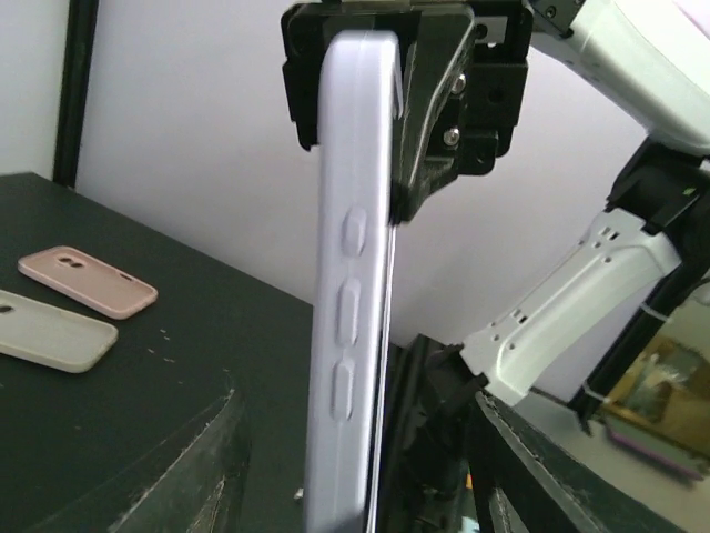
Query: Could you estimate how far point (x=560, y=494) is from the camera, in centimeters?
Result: Around 5.9 centimeters.
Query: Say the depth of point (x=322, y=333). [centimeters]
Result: The depth is 8.0 centimeters.
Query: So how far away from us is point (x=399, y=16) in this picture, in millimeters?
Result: Roughly 157 millimeters.
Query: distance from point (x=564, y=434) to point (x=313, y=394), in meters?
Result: 0.689 meters
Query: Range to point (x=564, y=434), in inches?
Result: Looks like 25.6 inches.
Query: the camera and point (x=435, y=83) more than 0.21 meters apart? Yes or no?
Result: no
